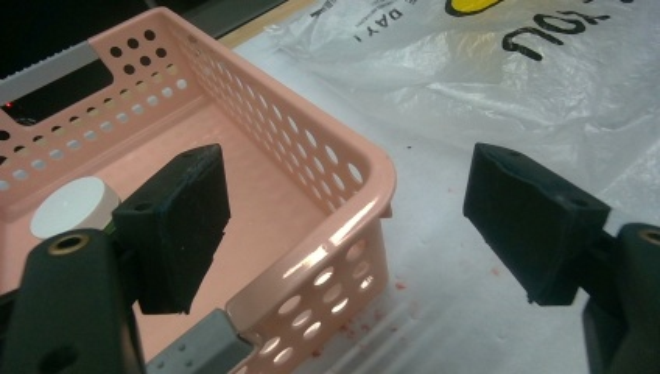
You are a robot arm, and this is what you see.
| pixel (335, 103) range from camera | 27 centimetres |
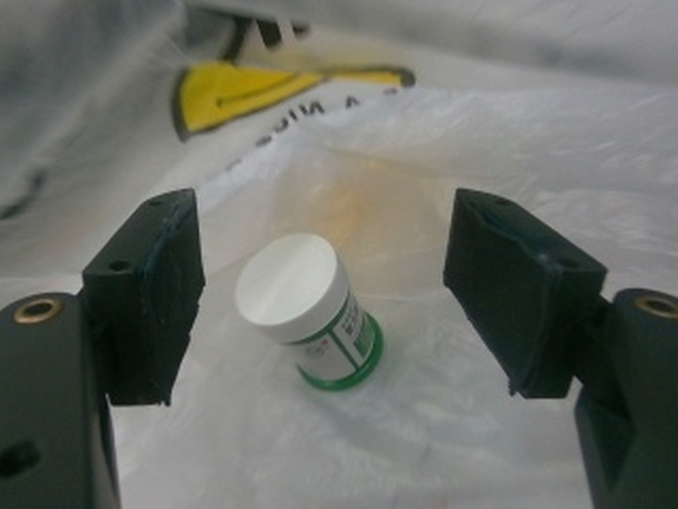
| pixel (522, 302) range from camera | 9 centimetres |
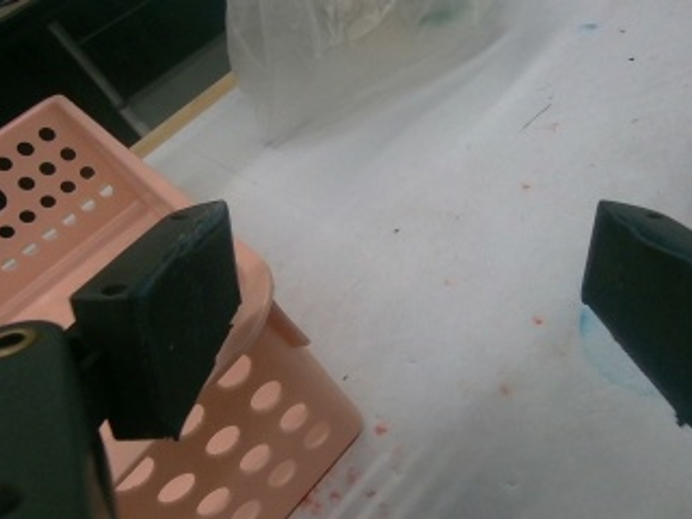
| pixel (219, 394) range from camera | 11 centimetres |
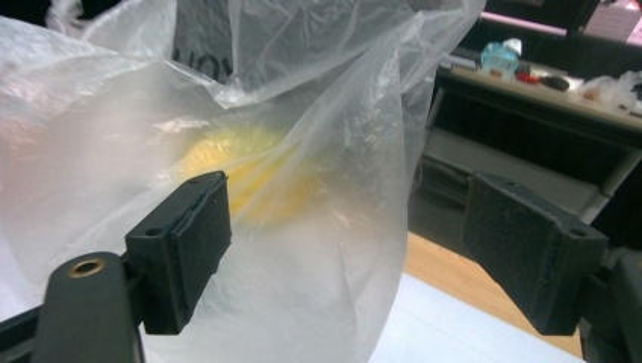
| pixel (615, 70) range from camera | 123 centimetres |
